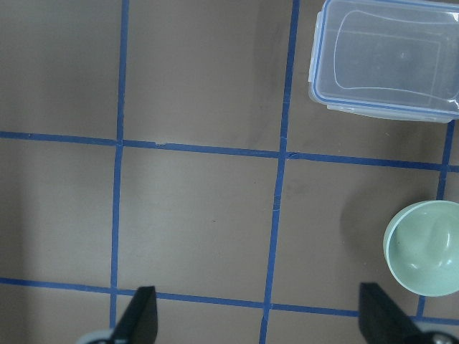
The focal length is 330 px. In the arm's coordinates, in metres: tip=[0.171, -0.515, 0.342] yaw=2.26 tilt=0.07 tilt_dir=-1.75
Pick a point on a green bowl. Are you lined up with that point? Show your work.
Green bowl: at (421, 236)
Where the gripper would land: (249, 196)
Offset right in the image ≈ 0.253 m
Offset up in the image ≈ -0.066 m
Image right, in the arm's axes = (cos(yaw), sin(yaw)) = (cos(2.26), sin(2.26)) = (-0.636, 0.772)
Image up, in the arm's axes = (-sin(yaw), cos(yaw)) = (-0.772, -0.636)
Move = offset right · image right + offset up · image up = 0.253 · (-0.636, 0.772) + (-0.066) · (-0.772, -0.636) = (-0.110, 0.237) m
New position = tip + move = (0.171, -0.515) + (-0.110, 0.237) = (0.061, -0.278) m
Length of the move = √((-0.110)² + 0.237²) = 0.261 m
Lined up (within 0.02 m)? 0.261 ≥ 0.02, so no
